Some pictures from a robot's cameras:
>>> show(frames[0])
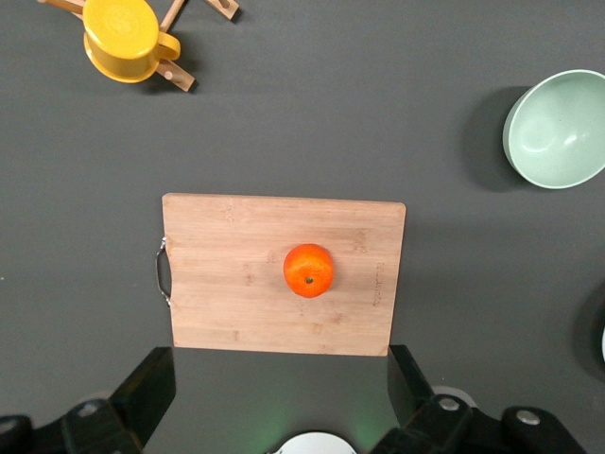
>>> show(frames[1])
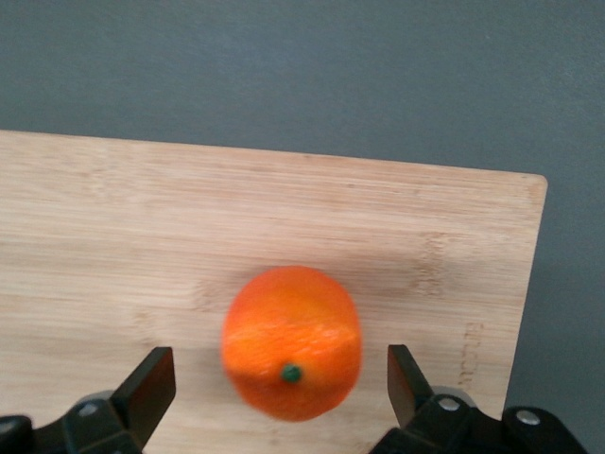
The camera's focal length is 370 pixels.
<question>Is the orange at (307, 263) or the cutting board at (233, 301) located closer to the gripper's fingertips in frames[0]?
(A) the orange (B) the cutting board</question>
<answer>(A) the orange</answer>
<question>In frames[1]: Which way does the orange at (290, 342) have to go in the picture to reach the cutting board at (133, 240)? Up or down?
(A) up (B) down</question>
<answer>(A) up</answer>
